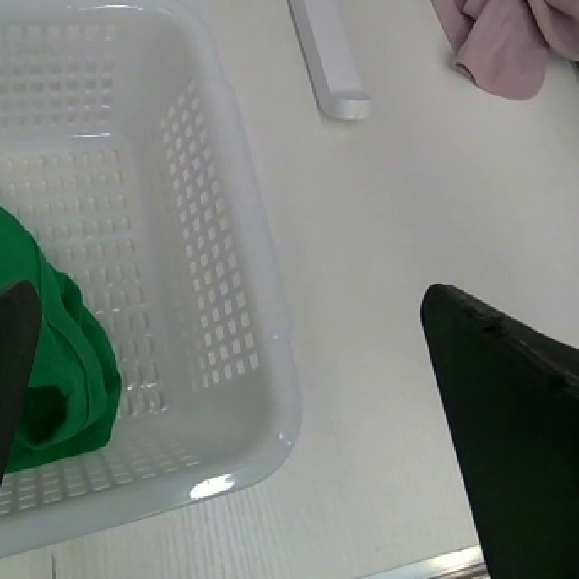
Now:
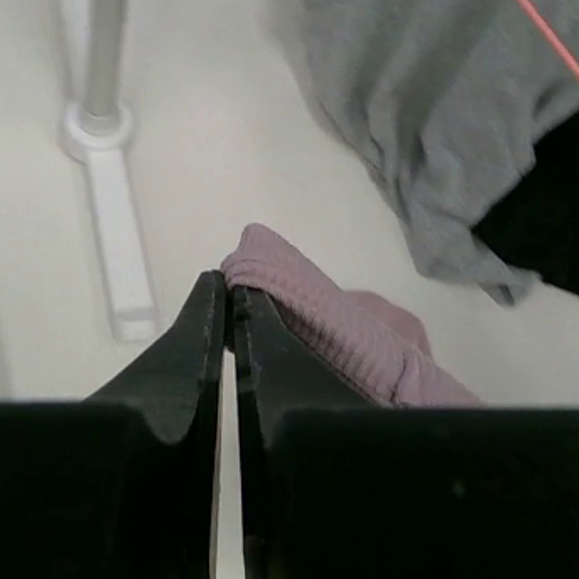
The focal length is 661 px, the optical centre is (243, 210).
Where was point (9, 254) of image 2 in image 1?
[217, 34]
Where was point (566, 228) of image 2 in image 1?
out of view
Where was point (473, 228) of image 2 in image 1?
out of view
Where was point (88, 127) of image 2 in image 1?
out of view
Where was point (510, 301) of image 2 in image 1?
out of view
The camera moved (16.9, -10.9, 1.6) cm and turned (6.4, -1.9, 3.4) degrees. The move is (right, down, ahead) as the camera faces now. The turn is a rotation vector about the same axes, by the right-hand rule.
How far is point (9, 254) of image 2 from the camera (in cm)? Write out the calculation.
Match in image 1: (217, 34)
Lens distortion: small
Without the rotation = (217, 34) rotated by (-6.4, 1.9, -3.4) degrees = (231, 112)
Parallax in x = 231 - 9 = 222 px
Pixels from centre = 231 - 243 = -12 px
Depth = (focal length · move right - pixels from centre · move ahead) / parallax = (661 · 16.9 - (-12) · 1.6) / 222 = (11170.9 - (-19.2)) / 222 = 11190.1 / 222 = 50.4 cm
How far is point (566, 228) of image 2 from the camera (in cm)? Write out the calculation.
Match in image 1: out of view, so can't triangulate
Estimated depth ≈ 56.6 cm
